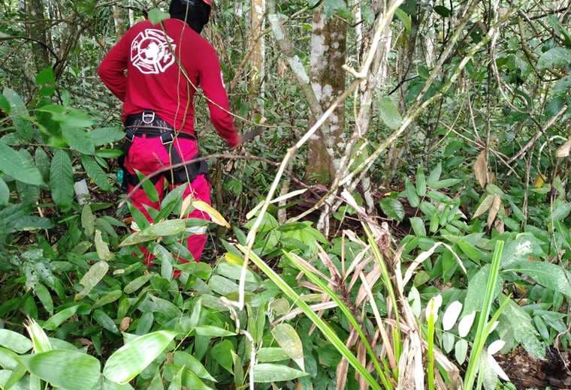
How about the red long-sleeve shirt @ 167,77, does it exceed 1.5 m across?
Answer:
no
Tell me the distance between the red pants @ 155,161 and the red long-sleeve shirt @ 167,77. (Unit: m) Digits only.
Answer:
0.48
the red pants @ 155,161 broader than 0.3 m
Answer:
yes
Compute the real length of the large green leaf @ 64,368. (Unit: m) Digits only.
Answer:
0.22
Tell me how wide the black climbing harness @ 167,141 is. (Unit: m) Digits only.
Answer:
0.44
